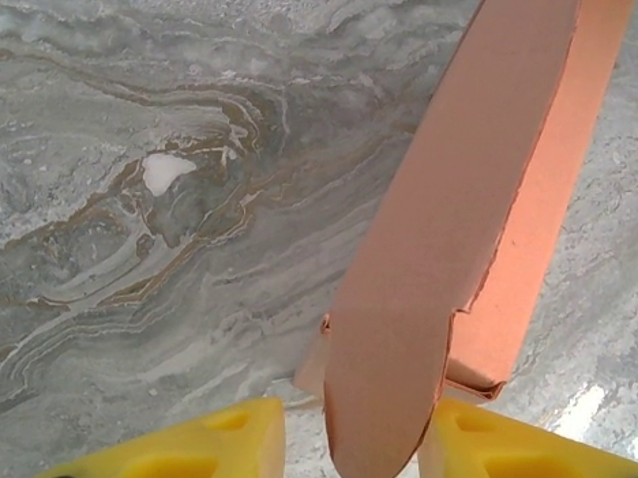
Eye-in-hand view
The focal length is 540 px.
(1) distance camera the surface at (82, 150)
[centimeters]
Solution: 22.7cm.
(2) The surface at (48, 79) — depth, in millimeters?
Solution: 236mm.
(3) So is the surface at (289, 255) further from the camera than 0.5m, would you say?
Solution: No.
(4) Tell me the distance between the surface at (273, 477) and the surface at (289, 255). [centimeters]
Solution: 14.2cm.
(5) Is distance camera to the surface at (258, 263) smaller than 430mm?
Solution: Yes.
